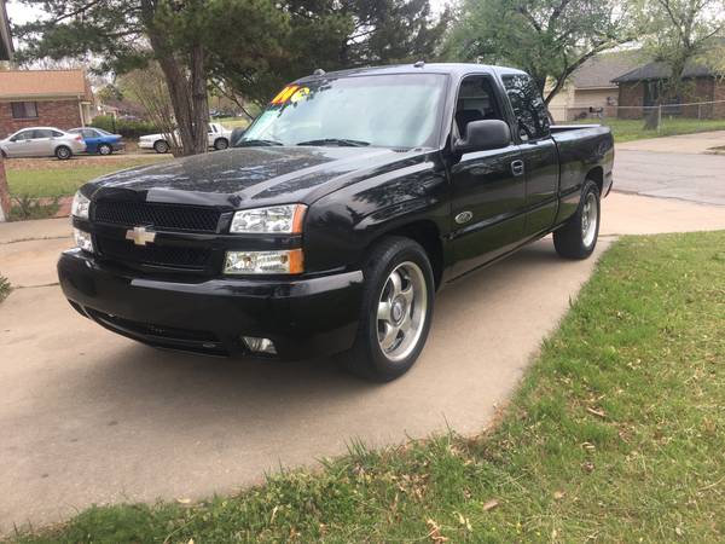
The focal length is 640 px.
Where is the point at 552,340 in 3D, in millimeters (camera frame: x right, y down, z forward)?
(1274, 457, 4270)

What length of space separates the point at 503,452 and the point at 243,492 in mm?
1210

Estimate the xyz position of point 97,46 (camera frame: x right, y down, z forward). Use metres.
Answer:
(-5.72, -4.86, 13.77)

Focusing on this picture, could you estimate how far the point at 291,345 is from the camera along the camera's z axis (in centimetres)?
307

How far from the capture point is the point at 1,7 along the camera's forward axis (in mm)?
9641

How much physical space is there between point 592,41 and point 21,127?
33.4 m

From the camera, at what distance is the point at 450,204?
4.01 m

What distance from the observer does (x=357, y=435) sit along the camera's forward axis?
10.6 ft

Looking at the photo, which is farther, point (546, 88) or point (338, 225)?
point (546, 88)

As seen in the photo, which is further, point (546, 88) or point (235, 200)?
point (546, 88)

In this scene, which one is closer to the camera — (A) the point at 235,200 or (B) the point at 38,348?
(A) the point at 235,200

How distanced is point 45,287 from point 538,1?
3078 centimetres

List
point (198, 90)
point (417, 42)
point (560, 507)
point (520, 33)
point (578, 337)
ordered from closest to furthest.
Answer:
point (560, 507), point (578, 337), point (198, 90), point (417, 42), point (520, 33)

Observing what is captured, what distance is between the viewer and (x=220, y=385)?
384 cm

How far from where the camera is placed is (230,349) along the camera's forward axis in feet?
10.3

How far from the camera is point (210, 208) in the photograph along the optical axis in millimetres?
3062

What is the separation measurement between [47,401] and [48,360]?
67 centimetres

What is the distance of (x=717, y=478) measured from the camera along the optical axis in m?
2.79

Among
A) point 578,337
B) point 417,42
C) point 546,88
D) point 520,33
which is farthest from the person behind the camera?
point 546,88

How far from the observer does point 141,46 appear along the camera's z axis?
620 inches

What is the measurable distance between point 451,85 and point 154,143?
29701mm

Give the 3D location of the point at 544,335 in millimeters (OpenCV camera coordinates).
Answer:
(1279, 446, 4484)

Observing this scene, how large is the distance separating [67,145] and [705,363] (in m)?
30.5
